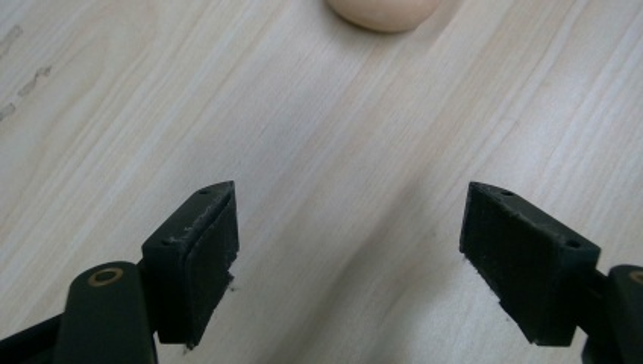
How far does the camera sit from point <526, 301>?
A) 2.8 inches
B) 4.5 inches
A)
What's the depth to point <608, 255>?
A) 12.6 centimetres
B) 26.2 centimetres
A)
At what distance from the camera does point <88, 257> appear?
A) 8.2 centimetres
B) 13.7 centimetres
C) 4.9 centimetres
B)
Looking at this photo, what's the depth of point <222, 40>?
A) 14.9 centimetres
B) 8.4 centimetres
A)
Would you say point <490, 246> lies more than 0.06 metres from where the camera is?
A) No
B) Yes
B)
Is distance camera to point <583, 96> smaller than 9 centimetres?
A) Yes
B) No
B)
